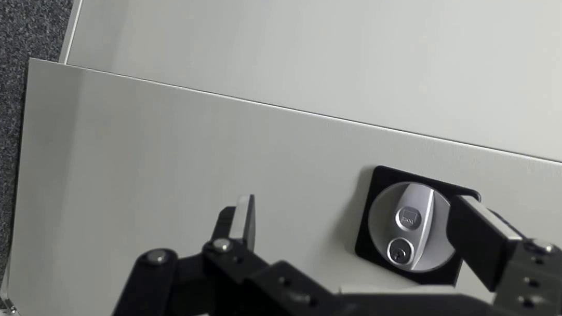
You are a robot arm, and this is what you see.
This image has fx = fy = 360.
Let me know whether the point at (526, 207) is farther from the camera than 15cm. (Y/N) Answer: Y
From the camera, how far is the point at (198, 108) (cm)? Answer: 47.0cm
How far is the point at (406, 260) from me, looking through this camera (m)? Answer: 0.287m
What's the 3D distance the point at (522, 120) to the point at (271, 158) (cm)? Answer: 24.2cm
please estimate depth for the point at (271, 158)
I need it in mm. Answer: 393mm
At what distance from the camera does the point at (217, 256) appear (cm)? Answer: 10.9cm
